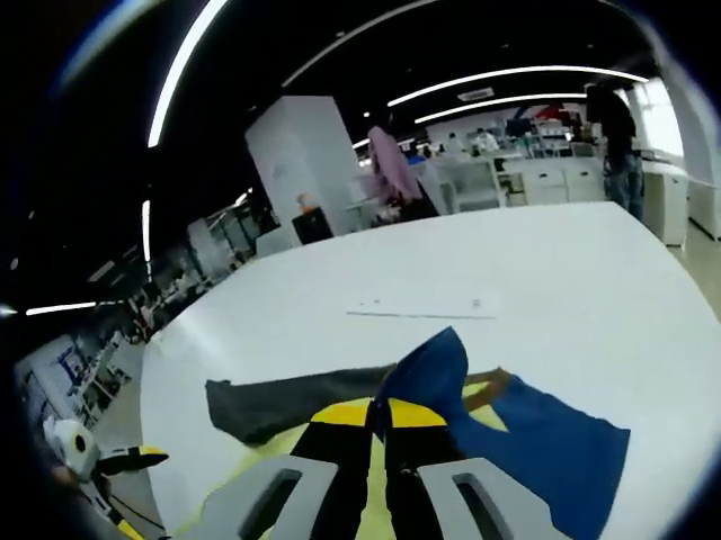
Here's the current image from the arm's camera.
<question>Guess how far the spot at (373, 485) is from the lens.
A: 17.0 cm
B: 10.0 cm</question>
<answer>A</answer>
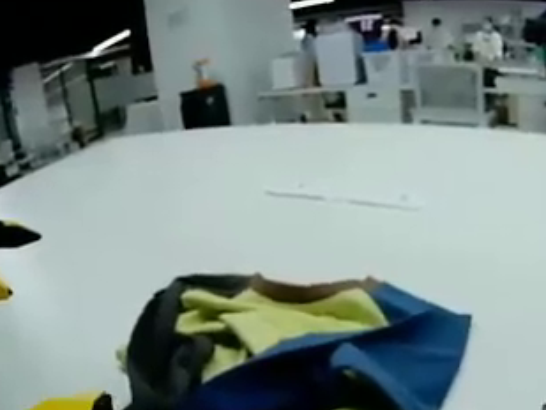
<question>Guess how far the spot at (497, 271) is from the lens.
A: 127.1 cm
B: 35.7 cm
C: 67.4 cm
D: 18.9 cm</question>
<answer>B</answer>
